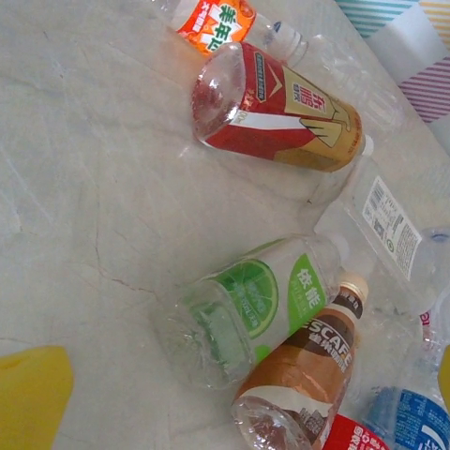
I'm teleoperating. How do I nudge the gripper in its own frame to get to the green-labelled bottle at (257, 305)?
right by 0.1 inches, down by 2.4 inches, forward by 4.0 inches
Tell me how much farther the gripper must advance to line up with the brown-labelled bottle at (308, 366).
3.8 inches
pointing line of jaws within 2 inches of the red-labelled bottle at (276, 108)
yes
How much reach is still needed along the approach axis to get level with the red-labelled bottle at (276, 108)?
7.6 inches
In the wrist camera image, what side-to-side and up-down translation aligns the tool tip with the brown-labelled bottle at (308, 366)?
right by 1.4 inches, down by 4.0 inches
